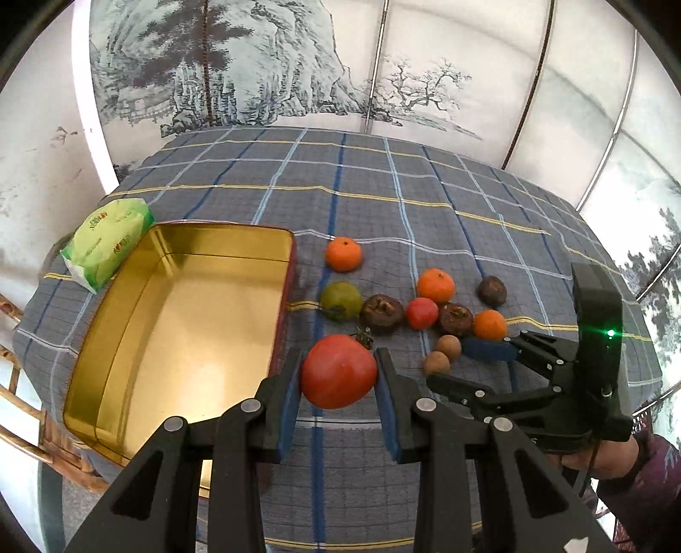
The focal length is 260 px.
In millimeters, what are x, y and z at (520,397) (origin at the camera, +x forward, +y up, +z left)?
(134, -73, -122)

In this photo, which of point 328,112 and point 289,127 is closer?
point 289,127

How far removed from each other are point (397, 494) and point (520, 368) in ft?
0.601

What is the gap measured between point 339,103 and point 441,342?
73.0cm

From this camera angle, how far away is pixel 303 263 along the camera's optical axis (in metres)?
0.287

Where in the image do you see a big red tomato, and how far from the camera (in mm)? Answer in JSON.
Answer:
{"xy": [339, 370], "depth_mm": 100}

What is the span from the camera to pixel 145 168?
43.3 centimetres

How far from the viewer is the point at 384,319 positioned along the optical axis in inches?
8.93

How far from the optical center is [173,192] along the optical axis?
36.4 cm

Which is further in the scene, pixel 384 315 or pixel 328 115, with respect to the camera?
pixel 328 115

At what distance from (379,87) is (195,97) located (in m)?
0.561

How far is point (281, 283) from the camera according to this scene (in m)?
0.268

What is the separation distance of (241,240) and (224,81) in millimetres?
667

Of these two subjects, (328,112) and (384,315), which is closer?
(384,315)

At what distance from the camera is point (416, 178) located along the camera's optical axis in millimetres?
459

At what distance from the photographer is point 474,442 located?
0.203 ft

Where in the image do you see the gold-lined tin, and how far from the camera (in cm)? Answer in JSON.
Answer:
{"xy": [238, 245], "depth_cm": 26.6}

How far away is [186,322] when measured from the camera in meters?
0.226

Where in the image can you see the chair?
(64,454)

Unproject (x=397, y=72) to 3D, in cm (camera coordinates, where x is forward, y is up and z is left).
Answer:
(54.5, 62.0, -16.7)
